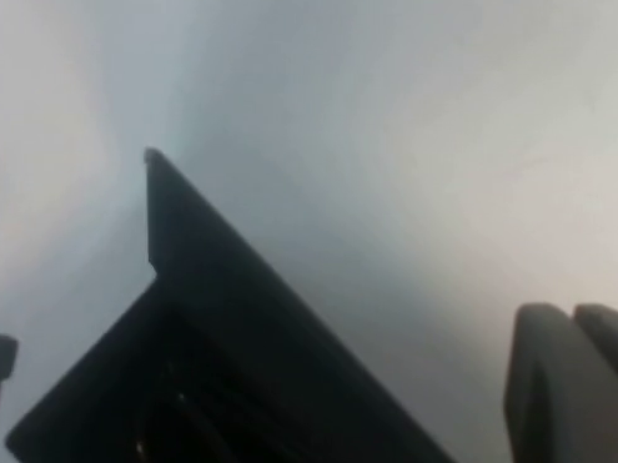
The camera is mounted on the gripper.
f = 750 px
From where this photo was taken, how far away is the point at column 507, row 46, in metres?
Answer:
0.18
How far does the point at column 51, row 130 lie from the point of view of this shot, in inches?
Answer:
8
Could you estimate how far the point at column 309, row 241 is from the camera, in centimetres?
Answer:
20
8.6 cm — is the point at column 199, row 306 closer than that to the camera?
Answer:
No
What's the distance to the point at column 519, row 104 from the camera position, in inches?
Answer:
7
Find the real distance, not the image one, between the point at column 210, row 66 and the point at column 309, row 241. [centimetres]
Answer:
5
